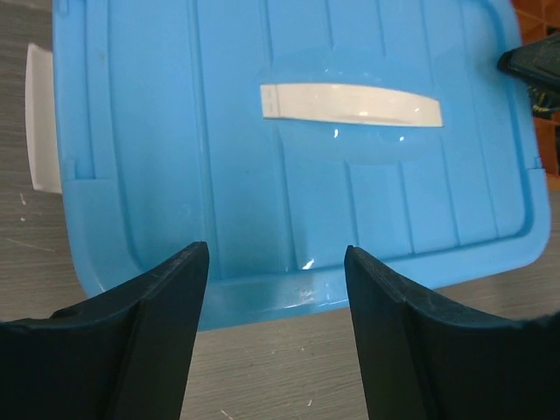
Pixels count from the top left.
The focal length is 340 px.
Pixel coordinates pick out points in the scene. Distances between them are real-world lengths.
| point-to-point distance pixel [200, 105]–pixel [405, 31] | 0.159 m |
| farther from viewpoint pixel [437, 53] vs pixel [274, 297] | pixel [437, 53] |
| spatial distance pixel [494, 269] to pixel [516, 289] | 0.361 m |
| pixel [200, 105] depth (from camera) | 0.177 m |
